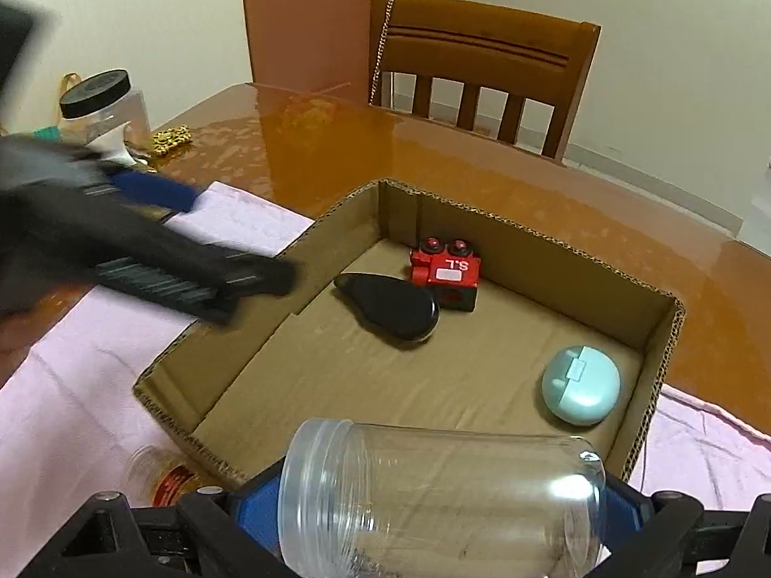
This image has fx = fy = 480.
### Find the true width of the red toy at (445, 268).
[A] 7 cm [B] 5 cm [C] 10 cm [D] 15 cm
[B] 5 cm

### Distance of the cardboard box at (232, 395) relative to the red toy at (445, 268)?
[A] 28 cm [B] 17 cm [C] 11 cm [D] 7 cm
[B] 17 cm

